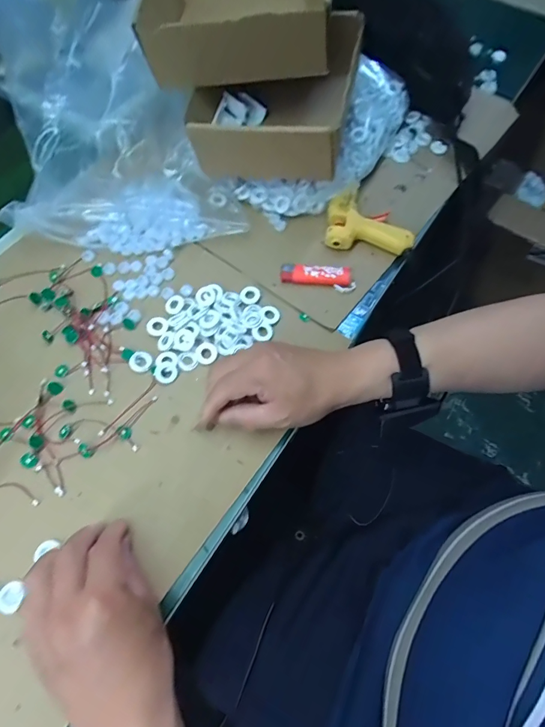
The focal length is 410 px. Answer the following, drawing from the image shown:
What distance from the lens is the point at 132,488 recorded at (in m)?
0.39

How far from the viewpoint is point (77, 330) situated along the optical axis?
45.3 centimetres

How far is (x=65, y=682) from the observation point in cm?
28.1

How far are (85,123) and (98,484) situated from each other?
45.7 cm

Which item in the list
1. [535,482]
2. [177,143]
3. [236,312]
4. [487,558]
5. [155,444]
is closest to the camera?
[487,558]

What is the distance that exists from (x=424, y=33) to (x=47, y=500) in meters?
0.76

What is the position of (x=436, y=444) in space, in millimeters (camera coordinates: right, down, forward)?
(219, 108, 543)

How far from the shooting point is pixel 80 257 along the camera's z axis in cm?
50.0

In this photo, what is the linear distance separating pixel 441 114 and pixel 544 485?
3.164ft

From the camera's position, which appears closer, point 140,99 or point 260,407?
point 260,407

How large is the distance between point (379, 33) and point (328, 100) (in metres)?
0.25

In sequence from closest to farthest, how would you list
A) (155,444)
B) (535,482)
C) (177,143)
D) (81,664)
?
(81,664), (155,444), (177,143), (535,482)

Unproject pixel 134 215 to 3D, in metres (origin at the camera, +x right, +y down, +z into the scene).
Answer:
(-0.170, -0.181, 0.500)

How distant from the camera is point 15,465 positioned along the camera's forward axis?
0.39 metres

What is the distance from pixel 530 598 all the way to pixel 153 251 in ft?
1.66

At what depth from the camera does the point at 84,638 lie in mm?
282

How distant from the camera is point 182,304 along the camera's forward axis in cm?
46.8

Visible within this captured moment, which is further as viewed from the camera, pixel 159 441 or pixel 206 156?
pixel 206 156

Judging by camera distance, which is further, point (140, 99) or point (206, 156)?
point (140, 99)

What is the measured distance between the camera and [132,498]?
38.4 centimetres

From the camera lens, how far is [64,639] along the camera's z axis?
0.28m

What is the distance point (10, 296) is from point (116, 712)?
0.42 m

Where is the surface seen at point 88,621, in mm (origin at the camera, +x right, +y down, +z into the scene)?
(-128, 179, 282)
